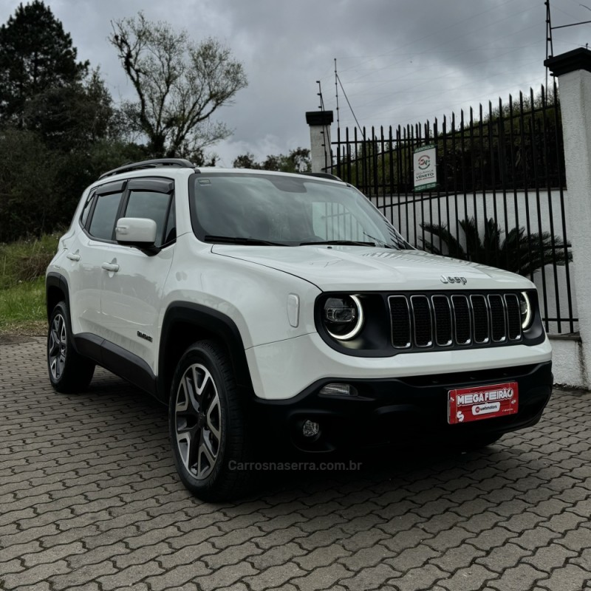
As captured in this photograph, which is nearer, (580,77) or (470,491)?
(470,491)

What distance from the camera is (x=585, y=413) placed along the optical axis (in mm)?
5480

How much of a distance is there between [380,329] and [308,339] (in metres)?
0.36

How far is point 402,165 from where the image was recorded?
30.8 ft

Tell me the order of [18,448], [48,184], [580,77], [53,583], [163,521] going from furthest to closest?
[48,184], [580,77], [18,448], [163,521], [53,583]

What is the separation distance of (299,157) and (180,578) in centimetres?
5436

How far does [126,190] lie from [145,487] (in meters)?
2.34

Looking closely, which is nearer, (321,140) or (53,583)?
(53,583)

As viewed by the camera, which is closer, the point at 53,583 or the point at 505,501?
the point at 53,583

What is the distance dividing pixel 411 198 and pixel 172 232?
19.5 feet

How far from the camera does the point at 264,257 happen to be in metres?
3.40

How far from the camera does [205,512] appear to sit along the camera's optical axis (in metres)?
3.35

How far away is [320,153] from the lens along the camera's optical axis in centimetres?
1012

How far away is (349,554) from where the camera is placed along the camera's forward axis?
289cm

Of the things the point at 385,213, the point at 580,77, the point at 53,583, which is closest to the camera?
the point at 53,583

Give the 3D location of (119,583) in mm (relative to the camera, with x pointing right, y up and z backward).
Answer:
(-724, -1183, -2641)

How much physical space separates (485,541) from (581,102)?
4760mm

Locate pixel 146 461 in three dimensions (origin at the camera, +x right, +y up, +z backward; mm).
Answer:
(-979, -1090, -4223)

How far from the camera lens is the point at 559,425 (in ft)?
16.8

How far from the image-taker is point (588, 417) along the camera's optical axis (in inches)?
210

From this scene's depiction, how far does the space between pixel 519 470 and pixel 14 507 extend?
9.76ft

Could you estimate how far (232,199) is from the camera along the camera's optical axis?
13.5 feet

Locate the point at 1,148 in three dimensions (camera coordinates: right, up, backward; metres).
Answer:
(-15.13, 7.57, -33.00)
